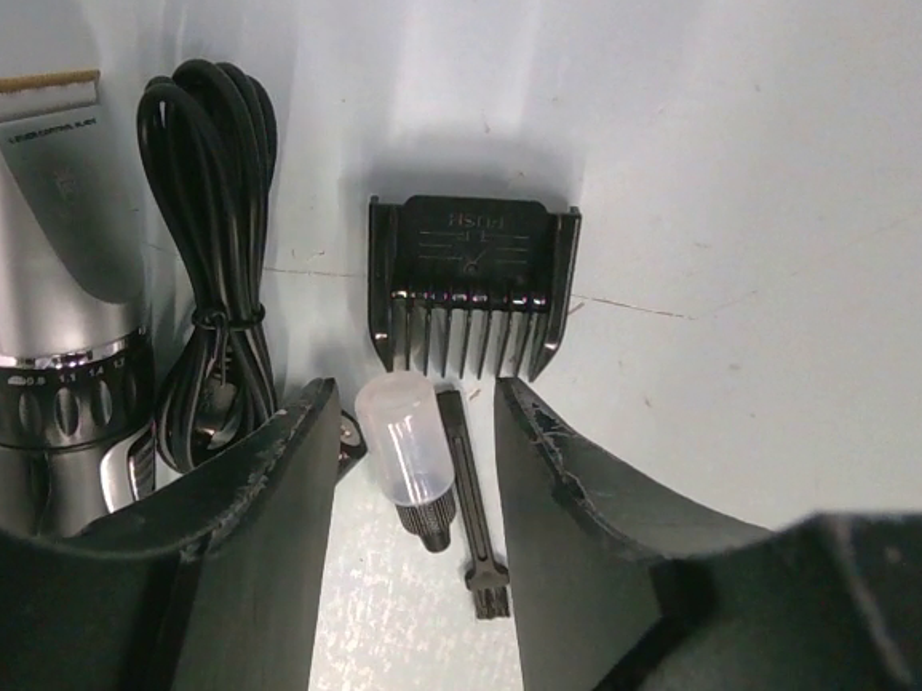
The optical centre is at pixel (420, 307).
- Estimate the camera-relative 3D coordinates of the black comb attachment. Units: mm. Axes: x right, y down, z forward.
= (11, -12, 160)
